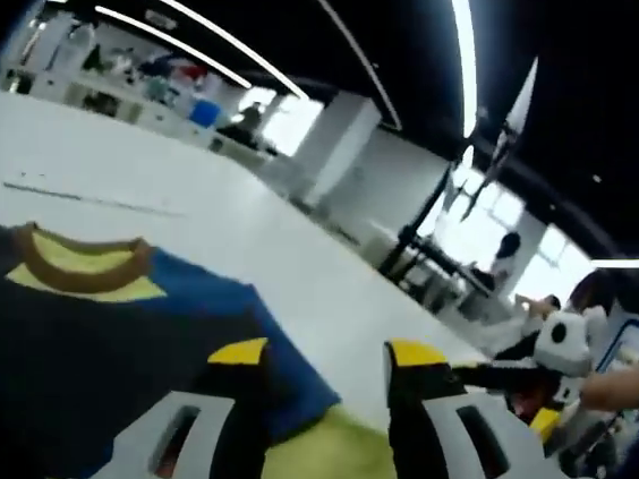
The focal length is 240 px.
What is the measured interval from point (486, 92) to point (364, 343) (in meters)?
3.139

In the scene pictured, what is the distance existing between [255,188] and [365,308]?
1.669 feet

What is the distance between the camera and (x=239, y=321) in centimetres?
18.2

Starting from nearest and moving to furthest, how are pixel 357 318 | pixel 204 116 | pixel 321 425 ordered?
pixel 321 425 → pixel 357 318 → pixel 204 116

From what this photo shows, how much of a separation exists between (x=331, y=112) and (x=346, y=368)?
15.228 feet

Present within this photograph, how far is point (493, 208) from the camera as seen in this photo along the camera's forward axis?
3614mm

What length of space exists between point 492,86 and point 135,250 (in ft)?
10.386

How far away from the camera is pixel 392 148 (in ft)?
14.755

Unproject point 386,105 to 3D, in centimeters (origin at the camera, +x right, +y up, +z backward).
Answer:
(118.4, 238.1, -368.8)

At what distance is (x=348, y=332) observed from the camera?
26.7 centimetres

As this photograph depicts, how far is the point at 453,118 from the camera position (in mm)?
3024

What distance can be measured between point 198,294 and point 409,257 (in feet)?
6.031

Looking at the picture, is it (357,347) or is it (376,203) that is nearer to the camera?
(357,347)

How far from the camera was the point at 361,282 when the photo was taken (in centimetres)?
46.2

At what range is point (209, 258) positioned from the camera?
0.797 feet

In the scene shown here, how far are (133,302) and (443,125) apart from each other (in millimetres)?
4440

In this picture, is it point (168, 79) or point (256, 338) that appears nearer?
point (256, 338)

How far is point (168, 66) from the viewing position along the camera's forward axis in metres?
3.540

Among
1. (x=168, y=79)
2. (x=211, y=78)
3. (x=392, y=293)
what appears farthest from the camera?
(x=211, y=78)

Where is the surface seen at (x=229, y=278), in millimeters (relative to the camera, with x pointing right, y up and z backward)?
(-93, -40, -235)

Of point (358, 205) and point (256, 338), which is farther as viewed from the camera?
point (358, 205)

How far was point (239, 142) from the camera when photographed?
2.433 metres

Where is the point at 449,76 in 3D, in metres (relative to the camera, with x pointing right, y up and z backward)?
(1.653, 2.112, -2.230)
